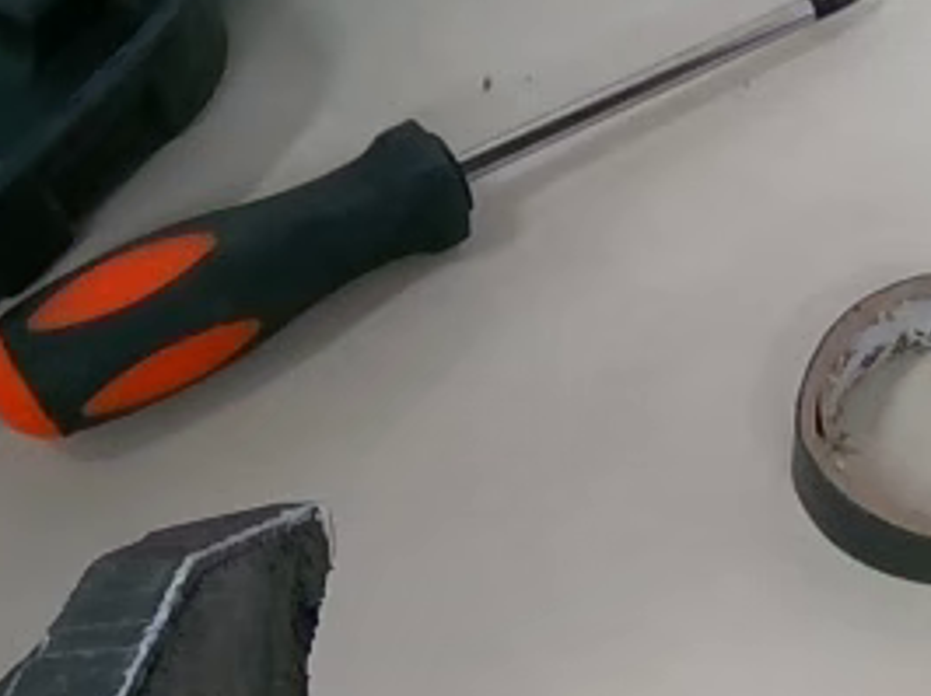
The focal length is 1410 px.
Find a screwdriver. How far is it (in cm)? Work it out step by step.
Location: (166, 309)
Edges: (393, 127), (453, 246)
Span in pixels = √((453 − 393)² + (246 − 127)²) = 133 px
Actual span ≈ 2.4 cm
Depth = focal length × actual span / span in pixels = 1410 × 2.4 / 133 = 25.4 cm
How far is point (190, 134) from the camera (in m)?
0.28
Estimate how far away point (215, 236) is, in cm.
24.3
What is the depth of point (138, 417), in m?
0.25
